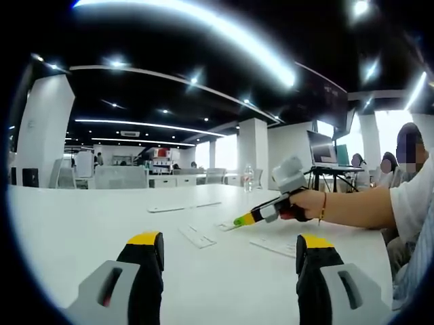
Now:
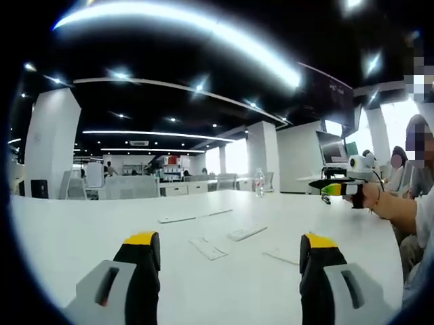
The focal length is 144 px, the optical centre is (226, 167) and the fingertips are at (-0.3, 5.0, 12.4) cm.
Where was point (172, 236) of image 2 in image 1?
[161, 225]
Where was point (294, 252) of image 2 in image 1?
[281, 242]
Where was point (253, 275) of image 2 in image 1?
[241, 264]
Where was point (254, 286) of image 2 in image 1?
[243, 274]
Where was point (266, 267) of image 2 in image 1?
[255, 256]
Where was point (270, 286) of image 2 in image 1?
[258, 274]
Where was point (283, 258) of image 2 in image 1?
[271, 248]
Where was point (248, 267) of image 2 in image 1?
[236, 256]
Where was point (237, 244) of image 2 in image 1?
[226, 234]
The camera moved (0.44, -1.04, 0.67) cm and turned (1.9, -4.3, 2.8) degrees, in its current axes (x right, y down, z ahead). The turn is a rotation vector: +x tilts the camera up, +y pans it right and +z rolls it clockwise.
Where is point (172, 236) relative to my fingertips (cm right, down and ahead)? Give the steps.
In image 1: (161, 225)
Lens distortion: too large to triangulate
Depth by eye ≈ 31.3 cm
Right of the camera ≈ -13.7 cm
Down from the camera ≈ 17.5 cm
Offset = (right, down, depth) − fingertips = (-13.7, 17.5, 31.3) − (-0.3, 5.0, 12.4) = (-13.4, 12.5, 18.9) cm
Would the fingertips close on that exact spot? no
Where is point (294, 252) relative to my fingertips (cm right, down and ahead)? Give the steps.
In image 1: (281, 242)
Lens distortion: too large to triangulate
Depth by eye ≈ 21.0 cm
Right of the camera ≈ 12.6 cm
Down from the camera ≈ 15.8 cm
Offset = (right, down, depth) − fingertips = (12.6, 15.8, 21.0) − (-0.3, 5.0, 12.4) = (12.9, 10.8, 8.6) cm
Would the fingertips close on that exact spot? no
